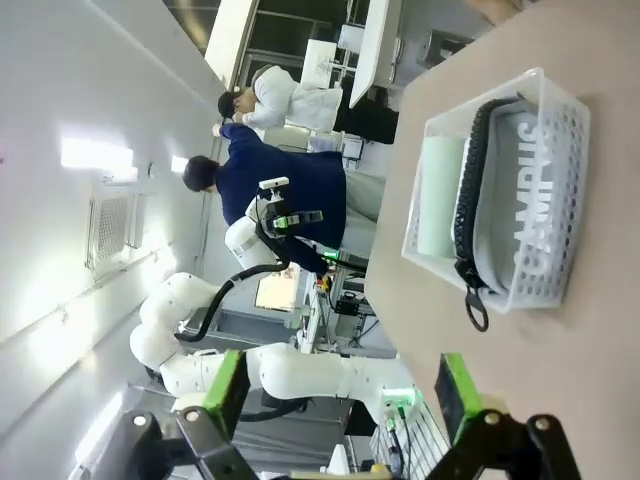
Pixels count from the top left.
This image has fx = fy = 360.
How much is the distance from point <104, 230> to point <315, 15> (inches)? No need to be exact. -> 189
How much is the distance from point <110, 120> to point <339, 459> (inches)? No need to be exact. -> 106
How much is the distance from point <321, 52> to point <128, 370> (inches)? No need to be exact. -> 174
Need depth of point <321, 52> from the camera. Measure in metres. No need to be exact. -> 4.22
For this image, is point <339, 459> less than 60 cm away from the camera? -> no
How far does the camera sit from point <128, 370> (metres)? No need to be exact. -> 3.30
